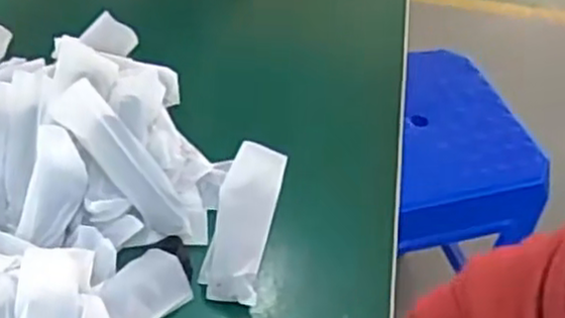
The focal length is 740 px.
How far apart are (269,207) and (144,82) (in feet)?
0.601

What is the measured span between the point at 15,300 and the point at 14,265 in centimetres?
3.4

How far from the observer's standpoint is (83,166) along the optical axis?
0.610 meters

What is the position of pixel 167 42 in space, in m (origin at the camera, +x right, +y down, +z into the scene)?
(-0.232, -0.235, 1.503)

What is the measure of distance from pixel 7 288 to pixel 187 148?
211mm

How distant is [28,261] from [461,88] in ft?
2.775

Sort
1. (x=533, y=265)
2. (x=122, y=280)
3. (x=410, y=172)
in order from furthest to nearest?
(x=410, y=172) → (x=122, y=280) → (x=533, y=265)

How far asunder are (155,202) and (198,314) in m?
0.100

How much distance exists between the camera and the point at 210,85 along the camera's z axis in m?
1.607

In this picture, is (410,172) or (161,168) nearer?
(161,168)

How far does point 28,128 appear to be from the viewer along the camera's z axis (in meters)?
0.636

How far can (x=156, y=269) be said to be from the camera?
595mm

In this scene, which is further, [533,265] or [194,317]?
[194,317]

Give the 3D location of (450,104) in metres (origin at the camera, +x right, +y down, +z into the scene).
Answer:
(0.248, -0.080, 1.174)

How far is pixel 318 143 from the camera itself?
1716 mm

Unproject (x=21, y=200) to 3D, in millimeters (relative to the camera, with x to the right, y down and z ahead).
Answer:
(-223, 35, 612)

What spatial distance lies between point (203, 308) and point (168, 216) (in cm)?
8.3

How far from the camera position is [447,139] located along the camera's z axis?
1111mm

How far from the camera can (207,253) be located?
2.073 ft

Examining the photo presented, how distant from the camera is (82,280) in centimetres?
54.6

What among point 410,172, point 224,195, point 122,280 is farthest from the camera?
point 410,172

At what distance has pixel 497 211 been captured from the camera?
1.073 meters
